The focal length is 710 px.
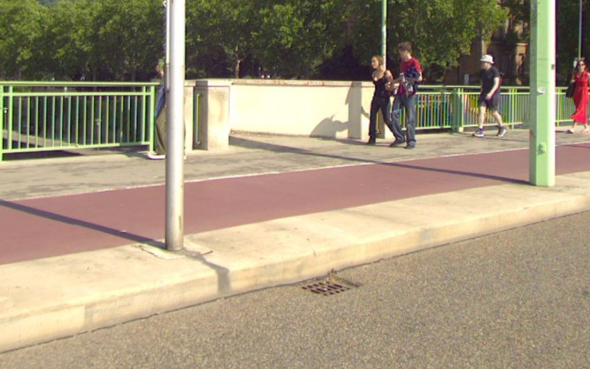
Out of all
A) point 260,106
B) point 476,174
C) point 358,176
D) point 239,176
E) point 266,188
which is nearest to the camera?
point 266,188

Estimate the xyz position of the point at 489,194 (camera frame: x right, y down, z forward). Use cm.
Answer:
(216, 7, 851)

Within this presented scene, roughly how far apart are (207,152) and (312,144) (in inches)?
94.2

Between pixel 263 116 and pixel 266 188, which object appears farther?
pixel 263 116

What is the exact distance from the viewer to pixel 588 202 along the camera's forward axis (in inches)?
364

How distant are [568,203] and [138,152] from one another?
224 inches

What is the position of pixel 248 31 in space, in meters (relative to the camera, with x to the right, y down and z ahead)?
(-4.35, -13.82, 66.19)

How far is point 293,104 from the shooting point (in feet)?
46.6

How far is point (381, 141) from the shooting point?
13639 mm

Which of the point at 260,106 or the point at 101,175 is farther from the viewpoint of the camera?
the point at 260,106

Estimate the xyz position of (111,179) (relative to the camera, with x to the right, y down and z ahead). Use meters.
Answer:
(-2.14, -0.05, 8.16)

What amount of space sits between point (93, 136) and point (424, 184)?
15.3ft

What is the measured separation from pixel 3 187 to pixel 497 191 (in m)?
5.58

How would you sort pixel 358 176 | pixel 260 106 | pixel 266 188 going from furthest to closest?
pixel 260 106
pixel 358 176
pixel 266 188

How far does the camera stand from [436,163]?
10.9 meters

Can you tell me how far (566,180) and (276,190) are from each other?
434 centimetres

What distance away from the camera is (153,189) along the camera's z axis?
7559 mm

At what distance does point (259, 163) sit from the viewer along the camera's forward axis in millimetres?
9815

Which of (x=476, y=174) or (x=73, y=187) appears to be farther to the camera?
(x=476, y=174)

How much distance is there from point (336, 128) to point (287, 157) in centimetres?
376

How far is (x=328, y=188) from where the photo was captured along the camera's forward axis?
821 centimetres

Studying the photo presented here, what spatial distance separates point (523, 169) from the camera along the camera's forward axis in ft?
35.2

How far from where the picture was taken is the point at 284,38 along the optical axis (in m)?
58.6
